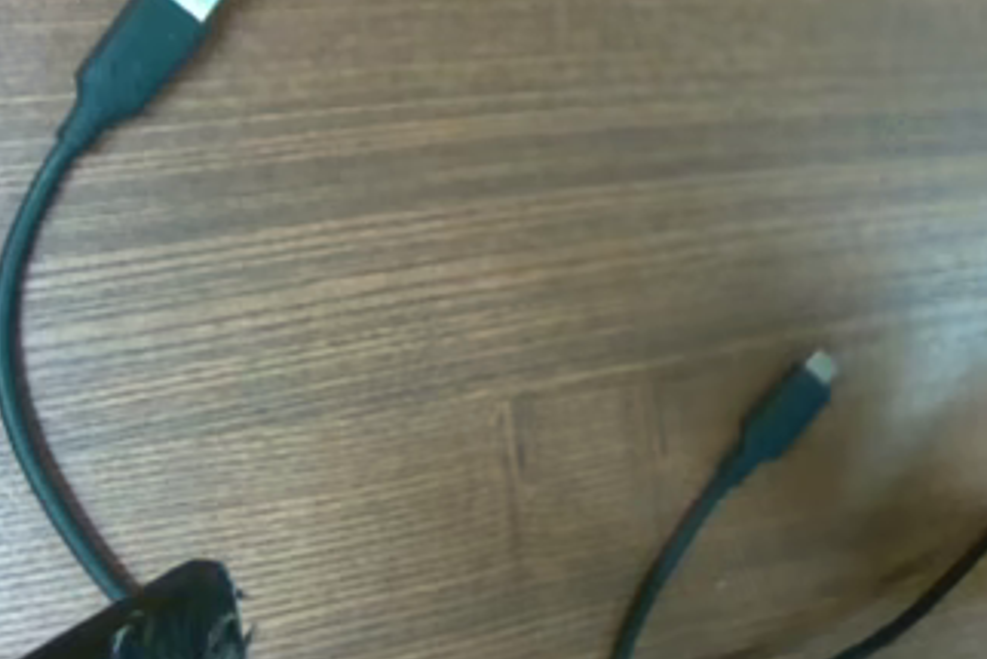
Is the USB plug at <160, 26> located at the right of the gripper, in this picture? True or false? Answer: false
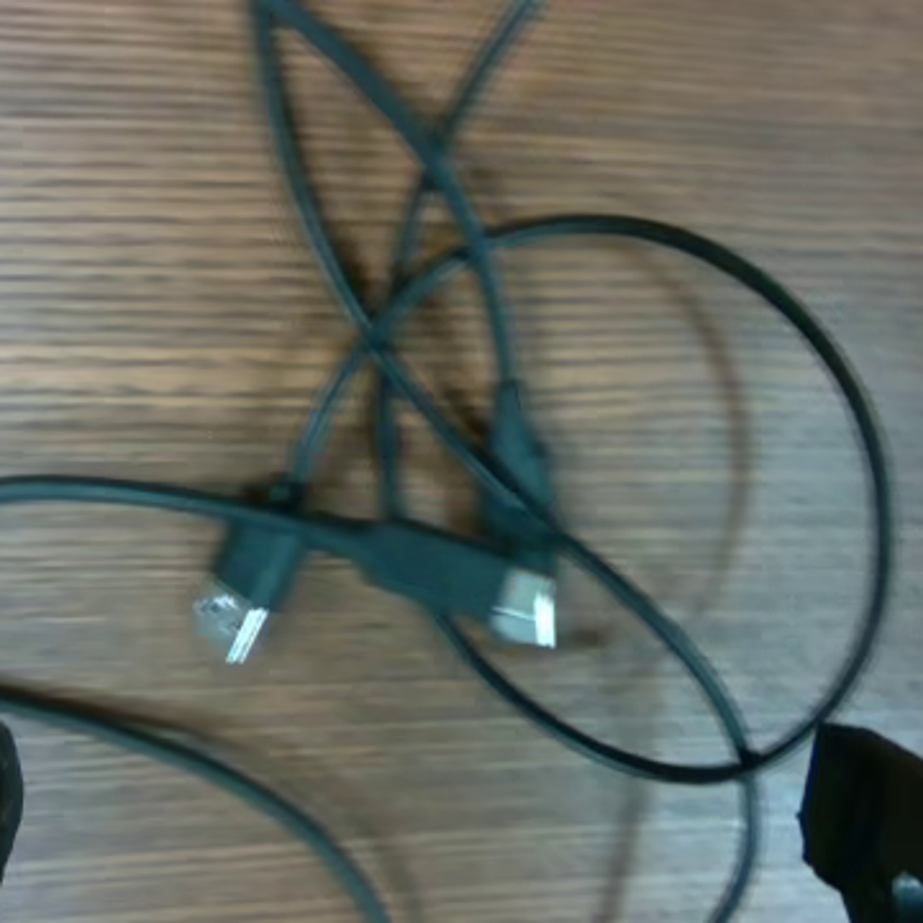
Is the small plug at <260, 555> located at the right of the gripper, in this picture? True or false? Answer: false
